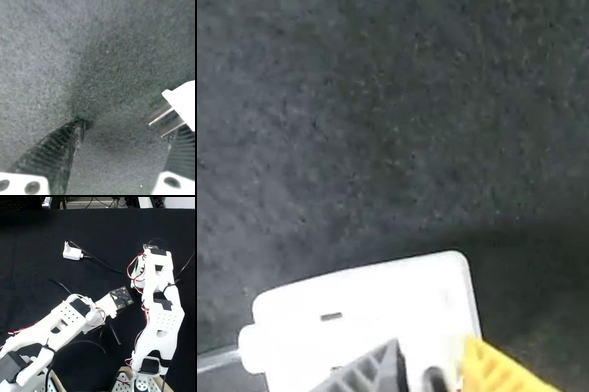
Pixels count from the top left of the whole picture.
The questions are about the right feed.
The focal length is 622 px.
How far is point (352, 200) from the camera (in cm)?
15.4
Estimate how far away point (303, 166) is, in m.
0.153
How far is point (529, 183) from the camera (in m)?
0.149
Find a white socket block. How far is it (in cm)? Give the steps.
Location: (367, 317)
Endpoints: (244, 366), (479, 322)
Size in the image = sqrt((479 - 244)^2 + (366 - 322)^2) = 239 px
True size ≈ 5.4 cm
Depth = focal length * true size / size in the image = 622 * 5.4 / 239 = 14.1 cm
